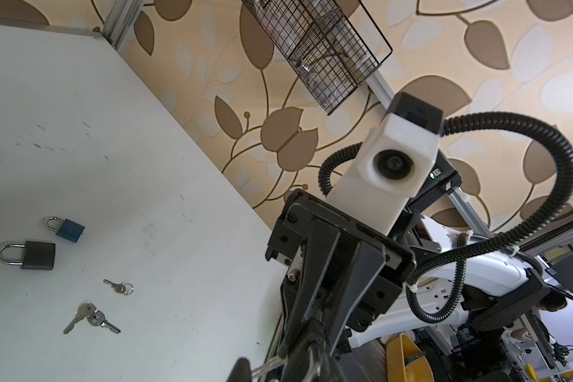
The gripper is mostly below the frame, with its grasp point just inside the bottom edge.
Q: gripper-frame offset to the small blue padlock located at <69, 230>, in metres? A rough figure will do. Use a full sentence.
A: Measured from the fingertips in the end effector's frame, the small blue padlock located at <69, 230> lies 0.29 metres to the left, 0.09 metres down and 0.26 metres forward.
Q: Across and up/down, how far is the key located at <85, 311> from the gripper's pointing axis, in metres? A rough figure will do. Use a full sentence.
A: In the gripper's frame, pointing the fingers straight at the key located at <85, 311> calls for a shift of 0.25 metres to the left and 0.16 metres down.
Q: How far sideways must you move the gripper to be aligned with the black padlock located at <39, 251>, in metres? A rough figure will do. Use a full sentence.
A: The sideways correction needed to align the end effector with the black padlock located at <39, 251> is 0.30 metres to the left.
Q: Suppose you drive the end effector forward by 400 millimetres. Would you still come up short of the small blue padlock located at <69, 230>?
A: no
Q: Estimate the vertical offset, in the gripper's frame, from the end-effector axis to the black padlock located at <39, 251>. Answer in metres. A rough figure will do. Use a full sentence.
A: The up/down offset of the black padlock located at <39, 251> from the tool axis, in the gripper's own frame, is 0.10 metres down.
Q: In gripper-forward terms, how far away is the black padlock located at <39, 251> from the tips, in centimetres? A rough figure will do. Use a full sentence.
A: The along-axis distance from the fingertips to the black padlock located at <39, 251> works out to 22 centimetres.
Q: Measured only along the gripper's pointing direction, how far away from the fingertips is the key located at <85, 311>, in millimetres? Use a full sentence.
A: The along-axis distance from the fingertips to the key located at <85, 311> works out to 197 millimetres.
